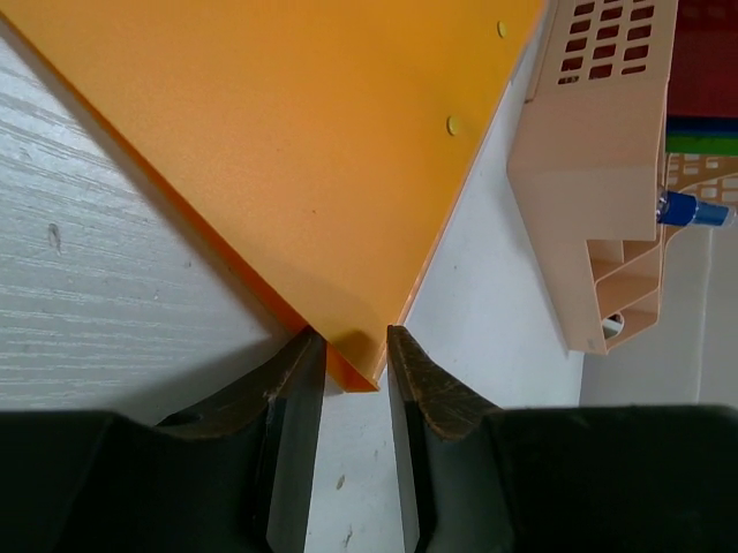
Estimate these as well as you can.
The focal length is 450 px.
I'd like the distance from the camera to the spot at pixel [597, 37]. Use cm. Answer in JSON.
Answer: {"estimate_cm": 33.0}
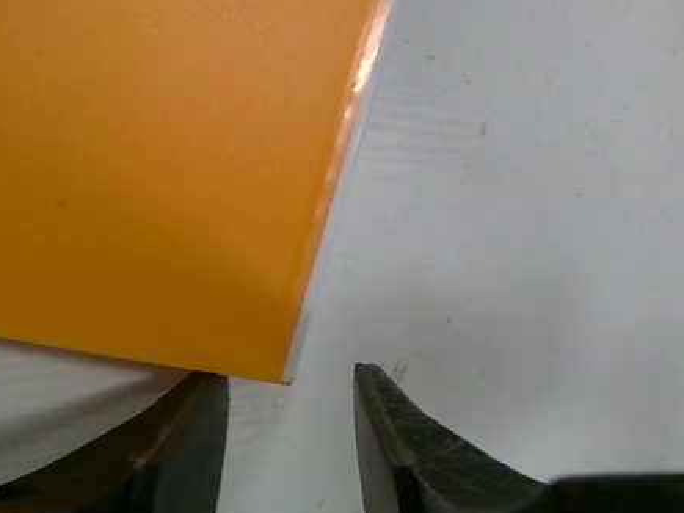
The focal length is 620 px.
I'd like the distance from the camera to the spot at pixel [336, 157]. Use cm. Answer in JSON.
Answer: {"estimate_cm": 16.6}
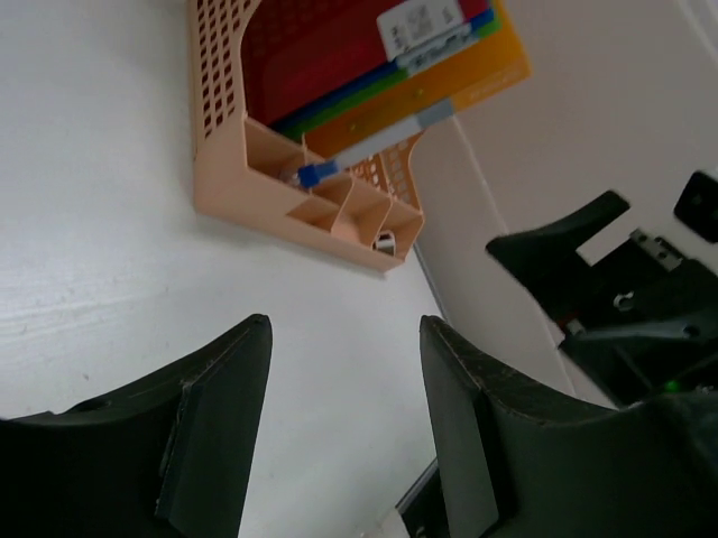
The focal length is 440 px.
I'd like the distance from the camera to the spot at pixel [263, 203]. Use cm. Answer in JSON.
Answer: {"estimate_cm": 45.5}
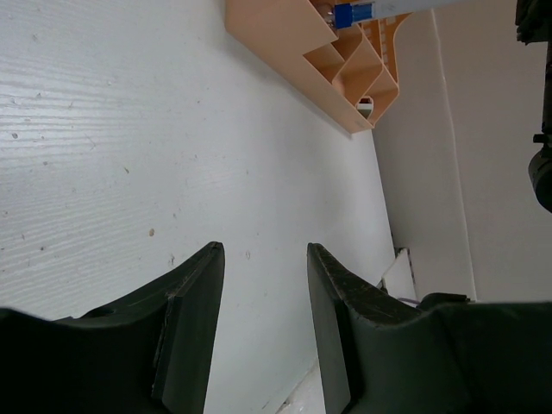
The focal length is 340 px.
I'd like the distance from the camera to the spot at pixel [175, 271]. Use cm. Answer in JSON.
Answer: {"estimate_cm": 10.7}
